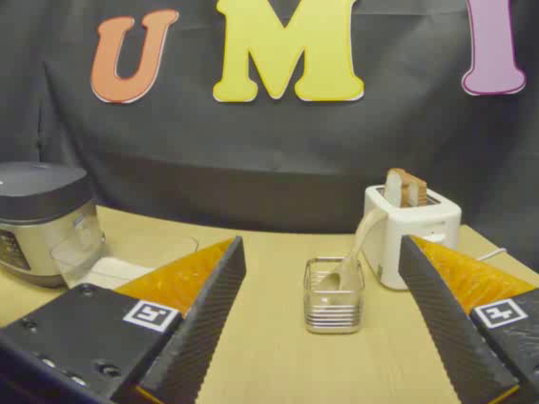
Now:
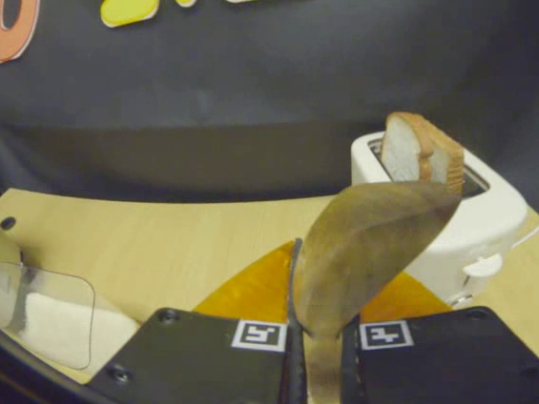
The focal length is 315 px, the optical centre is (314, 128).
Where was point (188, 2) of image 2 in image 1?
[277, 96]
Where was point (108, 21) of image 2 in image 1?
[218, 97]
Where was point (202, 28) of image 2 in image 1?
[282, 111]
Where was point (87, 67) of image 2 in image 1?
[195, 123]
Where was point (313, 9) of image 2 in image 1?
[351, 108]
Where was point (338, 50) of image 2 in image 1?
[362, 134]
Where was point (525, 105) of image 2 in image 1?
[485, 172]
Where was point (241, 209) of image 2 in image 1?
[285, 234]
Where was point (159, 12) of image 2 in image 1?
[256, 98]
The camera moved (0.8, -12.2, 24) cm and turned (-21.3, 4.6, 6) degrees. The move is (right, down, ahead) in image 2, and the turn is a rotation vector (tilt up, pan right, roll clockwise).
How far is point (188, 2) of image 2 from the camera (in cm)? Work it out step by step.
Same point in image 1: (277, 96)
Lens distortion: too large to triangulate
Depth by eye ≈ 35.2 cm
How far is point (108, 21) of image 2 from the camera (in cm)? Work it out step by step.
Same point in image 1: (218, 97)
Lens distortion: too large to triangulate
Depth by eye ≈ 36.2 cm
